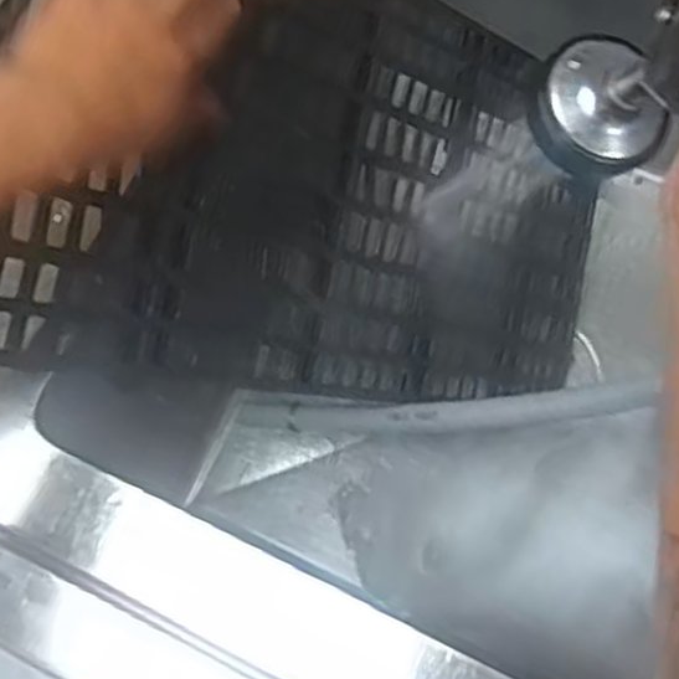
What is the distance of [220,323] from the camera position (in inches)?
23.66

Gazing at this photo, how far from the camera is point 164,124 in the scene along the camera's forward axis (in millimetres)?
472

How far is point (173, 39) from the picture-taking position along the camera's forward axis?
47.4cm

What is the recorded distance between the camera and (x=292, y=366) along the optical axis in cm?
64.8

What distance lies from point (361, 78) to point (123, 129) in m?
0.247

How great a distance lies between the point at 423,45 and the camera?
2.270ft

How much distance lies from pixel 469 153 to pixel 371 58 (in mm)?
130

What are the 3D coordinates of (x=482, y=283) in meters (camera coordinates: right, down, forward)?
(0.118, -0.049, 0.786)

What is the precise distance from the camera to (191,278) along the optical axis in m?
0.581

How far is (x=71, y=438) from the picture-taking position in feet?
1.849

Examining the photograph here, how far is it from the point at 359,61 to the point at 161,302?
0.726 feet

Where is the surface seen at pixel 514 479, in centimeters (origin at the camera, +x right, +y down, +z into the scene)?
(15.5, 11.7, 87.4)

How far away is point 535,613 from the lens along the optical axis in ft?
2.834

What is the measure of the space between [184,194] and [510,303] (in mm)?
352

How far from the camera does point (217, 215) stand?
58.7cm

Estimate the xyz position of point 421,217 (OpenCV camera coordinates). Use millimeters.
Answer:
(62, -94, 713)

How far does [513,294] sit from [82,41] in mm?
479
